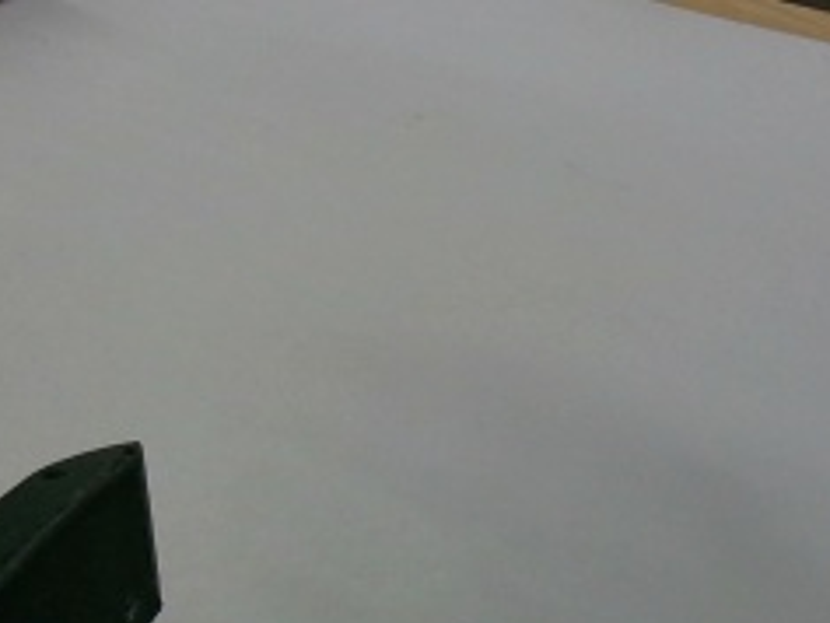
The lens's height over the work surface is 13.6 centimeters.
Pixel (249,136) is 0.0 centimeters above the work surface.
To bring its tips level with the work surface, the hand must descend 4.6 centimeters.
